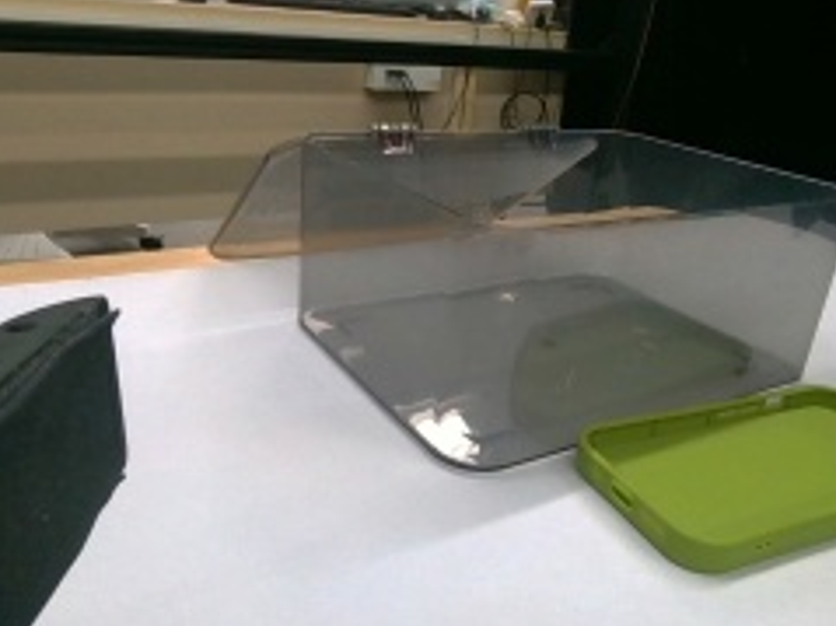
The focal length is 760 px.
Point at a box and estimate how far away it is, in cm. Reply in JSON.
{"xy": [564, 281], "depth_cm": 27.3}
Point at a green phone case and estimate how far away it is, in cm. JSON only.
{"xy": [725, 477], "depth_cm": 29.8}
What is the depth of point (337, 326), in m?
0.356
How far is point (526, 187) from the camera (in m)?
0.471
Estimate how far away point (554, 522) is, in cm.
26.5
